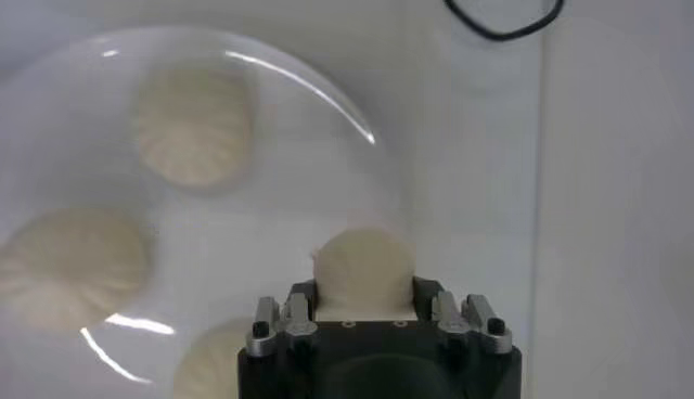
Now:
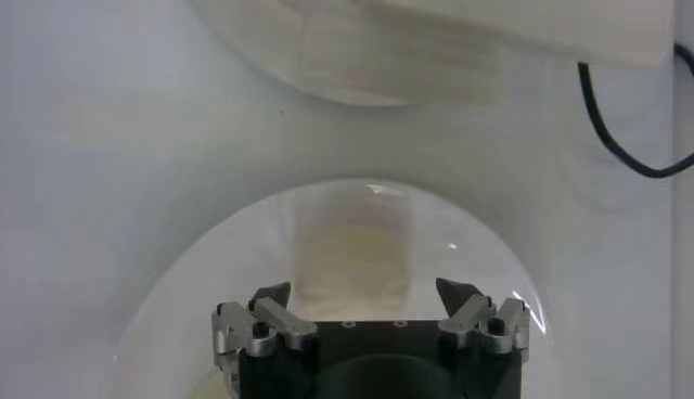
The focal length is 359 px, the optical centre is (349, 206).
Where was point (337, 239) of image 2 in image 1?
[179, 90]
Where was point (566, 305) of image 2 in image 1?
[429, 177]
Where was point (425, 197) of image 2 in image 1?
[269, 53]
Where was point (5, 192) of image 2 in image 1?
out of view
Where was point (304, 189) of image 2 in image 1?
[135, 33]
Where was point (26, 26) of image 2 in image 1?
out of view
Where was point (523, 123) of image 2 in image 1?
out of view
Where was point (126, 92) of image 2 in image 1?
out of view
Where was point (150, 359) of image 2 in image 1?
out of view
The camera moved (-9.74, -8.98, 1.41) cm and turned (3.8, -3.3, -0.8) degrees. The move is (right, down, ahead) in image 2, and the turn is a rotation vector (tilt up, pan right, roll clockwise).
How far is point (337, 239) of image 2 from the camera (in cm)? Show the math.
Same point in image 1: (179, 90)
Lens distortion: small
Corrected for the turn = (179, 90) rotated by (-3.8, 3.3, 0.8) degrees = (208, 116)
Disparity in x = 208 - 337 = -129 px
Pixels from centre = 208 - 349 = -141 px
Depth = (focal length * move right - pixels from centre * move ahead) / disparity = (359 * (-9.74) - (-141) * 1.41) / (-129) = (-3496.66 - (-198.81)) / (-129) = -3297.85 / (-129) = 25.6 cm
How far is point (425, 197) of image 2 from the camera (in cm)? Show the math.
Same point in image 1: (269, 53)
Lens distortion: small
Corrected for the turn = (269, 53) rotated by (-3.8, 3.3, 0.8) degrees = (294, 81)
Disparity in x = 294 - 425 = -131 px
Pixels from centre = 294 - 349 = -55 px
Depth = (focal length * move right - pixels from centre * move ahead) / disparity = (359 * (-9.74) - (-55) * 1.41) / (-131) = (-3496.66 - (-77.55)) / (-131) = -3419.11 / (-131) = 26.1 cm
